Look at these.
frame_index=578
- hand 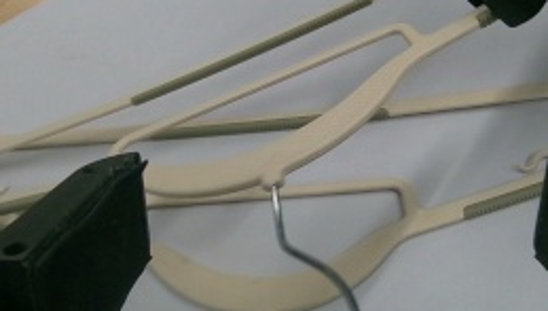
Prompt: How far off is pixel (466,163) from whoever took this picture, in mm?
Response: Approx. 250 millimetres

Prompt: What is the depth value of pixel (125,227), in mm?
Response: Approx. 87 millimetres

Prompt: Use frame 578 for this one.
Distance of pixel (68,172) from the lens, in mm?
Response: Approx. 285 millimetres

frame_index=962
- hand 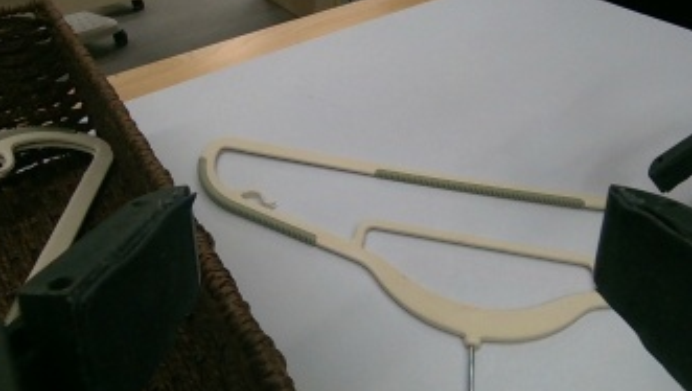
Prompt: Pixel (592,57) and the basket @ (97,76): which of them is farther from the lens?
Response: Pixel (592,57)

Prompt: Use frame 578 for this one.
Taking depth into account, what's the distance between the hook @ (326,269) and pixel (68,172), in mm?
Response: Approx. 169 millimetres

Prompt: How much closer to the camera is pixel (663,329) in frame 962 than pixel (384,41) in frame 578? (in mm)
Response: 249 millimetres

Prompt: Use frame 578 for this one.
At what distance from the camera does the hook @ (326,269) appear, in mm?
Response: Approx. 222 millimetres

